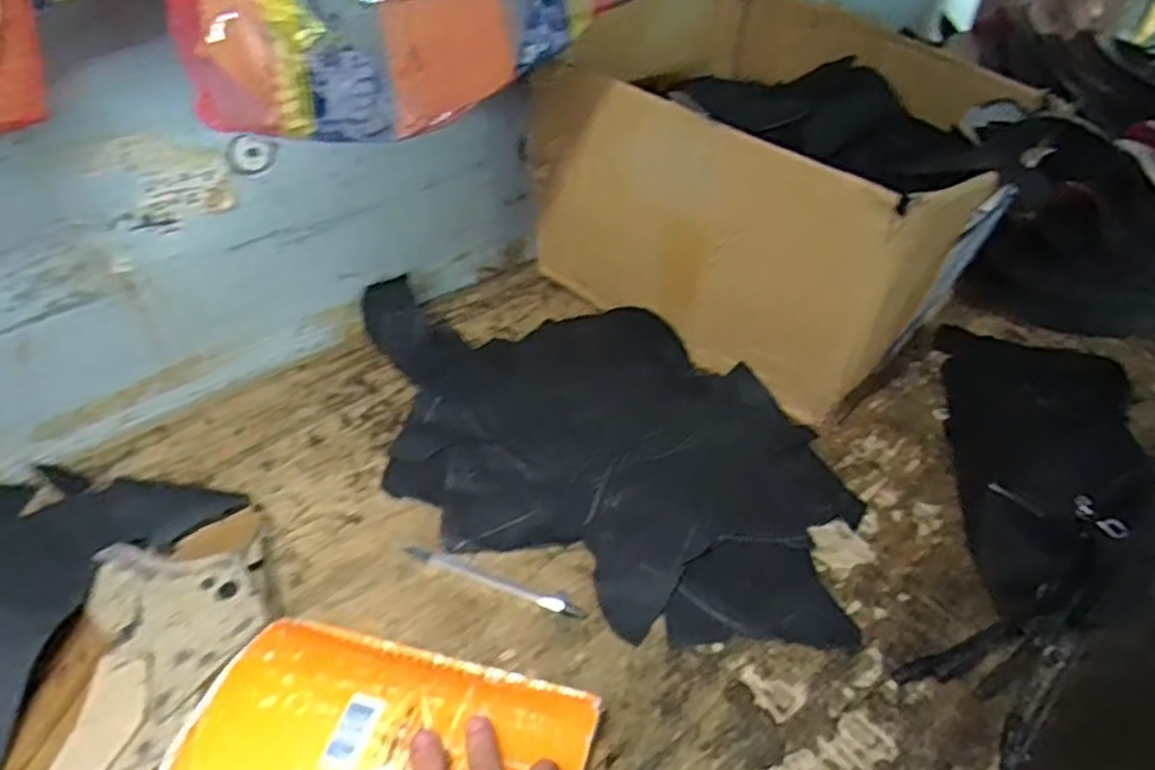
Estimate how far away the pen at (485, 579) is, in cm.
55.7
